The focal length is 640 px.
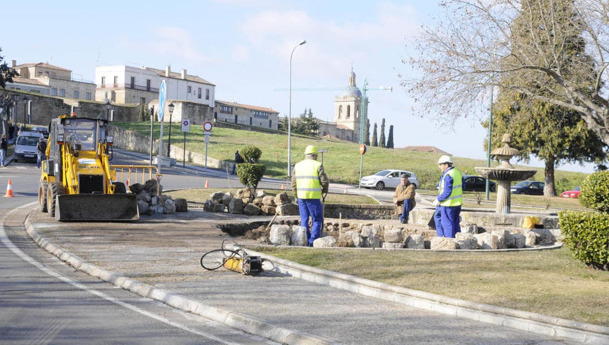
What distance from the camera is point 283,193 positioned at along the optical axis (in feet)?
66.1

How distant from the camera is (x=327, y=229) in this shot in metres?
17.8

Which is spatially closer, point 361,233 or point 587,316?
point 587,316

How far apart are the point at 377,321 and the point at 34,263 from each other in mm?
5946

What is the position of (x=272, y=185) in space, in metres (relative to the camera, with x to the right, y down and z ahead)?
(-1.80, 0.75, 36.03)

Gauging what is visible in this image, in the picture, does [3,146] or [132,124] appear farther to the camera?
[132,124]

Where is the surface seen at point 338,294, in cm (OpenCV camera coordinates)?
(43, 154, 803)

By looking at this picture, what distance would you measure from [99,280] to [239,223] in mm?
8373

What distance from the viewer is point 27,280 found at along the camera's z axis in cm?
848

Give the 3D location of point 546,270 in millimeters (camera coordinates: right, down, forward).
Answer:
(3598, 1450, 9469)

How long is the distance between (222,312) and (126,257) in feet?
13.4

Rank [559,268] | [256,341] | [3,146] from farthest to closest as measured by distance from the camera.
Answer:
1. [3,146]
2. [559,268]
3. [256,341]

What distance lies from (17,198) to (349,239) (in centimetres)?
1317

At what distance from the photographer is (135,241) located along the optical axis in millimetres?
12406

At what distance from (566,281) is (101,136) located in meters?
12.6

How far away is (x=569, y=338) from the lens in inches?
238

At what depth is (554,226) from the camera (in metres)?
16.8

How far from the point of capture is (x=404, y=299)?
7.50m

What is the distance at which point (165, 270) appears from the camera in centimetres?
943

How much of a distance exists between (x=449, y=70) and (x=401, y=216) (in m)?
5.01

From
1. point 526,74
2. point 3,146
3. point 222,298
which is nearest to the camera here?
point 222,298

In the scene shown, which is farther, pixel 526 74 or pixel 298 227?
pixel 526 74

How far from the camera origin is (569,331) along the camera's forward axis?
6062mm
